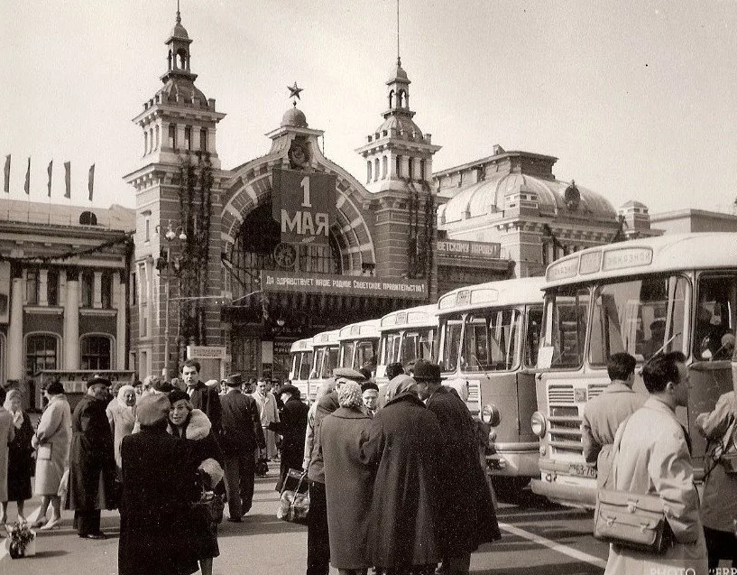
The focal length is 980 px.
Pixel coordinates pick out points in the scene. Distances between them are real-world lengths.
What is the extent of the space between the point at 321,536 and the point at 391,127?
43.5 meters

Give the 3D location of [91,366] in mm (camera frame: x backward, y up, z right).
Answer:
(-44375, -3586, -12510)

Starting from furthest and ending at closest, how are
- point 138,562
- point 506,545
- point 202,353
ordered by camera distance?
point 202,353, point 506,545, point 138,562

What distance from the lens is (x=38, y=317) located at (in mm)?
43000

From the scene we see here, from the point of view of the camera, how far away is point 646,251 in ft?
31.4

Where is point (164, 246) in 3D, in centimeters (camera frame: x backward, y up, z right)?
(-4159, 172, -863)

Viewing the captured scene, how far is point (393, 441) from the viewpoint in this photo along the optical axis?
639 cm

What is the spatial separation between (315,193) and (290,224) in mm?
2152

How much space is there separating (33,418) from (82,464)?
879 inches

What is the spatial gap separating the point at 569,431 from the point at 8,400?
7.37 meters

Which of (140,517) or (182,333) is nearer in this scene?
(140,517)

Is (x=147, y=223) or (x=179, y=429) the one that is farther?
(x=147, y=223)

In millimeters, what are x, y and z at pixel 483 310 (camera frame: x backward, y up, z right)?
(-13906, -332, 1635)

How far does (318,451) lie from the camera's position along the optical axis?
25.3 feet

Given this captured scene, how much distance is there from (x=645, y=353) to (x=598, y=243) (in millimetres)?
50459

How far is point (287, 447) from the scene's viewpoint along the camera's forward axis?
10688 millimetres

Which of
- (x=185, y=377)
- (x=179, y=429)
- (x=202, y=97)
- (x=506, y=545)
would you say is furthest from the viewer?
(x=202, y=97)

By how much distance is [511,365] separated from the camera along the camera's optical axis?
13.2m

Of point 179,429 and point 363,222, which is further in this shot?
point 363,222

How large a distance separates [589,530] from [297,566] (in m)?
3.46

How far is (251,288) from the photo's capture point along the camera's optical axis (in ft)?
153

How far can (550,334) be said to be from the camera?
11047 mm

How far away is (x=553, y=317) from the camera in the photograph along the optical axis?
1103 cm
